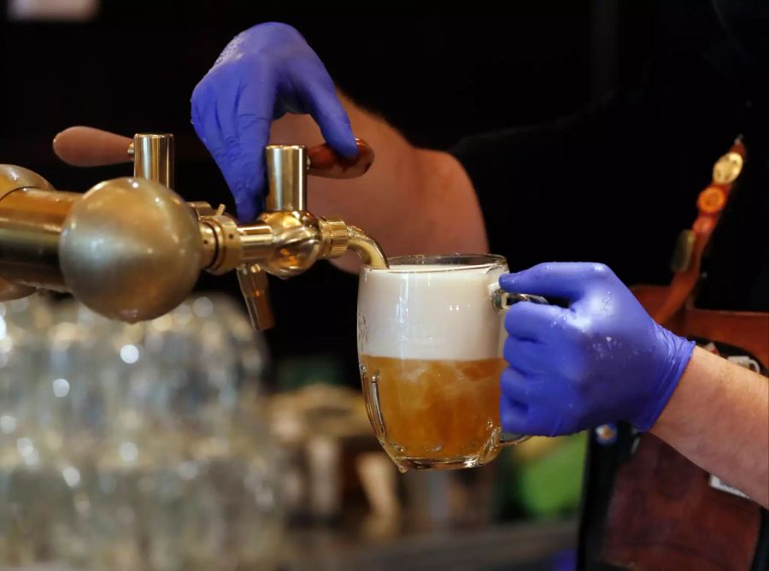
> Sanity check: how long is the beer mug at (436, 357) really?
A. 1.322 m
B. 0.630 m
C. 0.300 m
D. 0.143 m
D. 0.143 m
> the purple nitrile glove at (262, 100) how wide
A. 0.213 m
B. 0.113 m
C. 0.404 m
B. 0.113 m
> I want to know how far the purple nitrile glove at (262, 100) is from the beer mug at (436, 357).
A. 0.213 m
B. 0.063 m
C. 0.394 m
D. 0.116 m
A. 0.213 m
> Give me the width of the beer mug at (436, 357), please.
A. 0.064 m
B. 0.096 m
B. 0.096 m
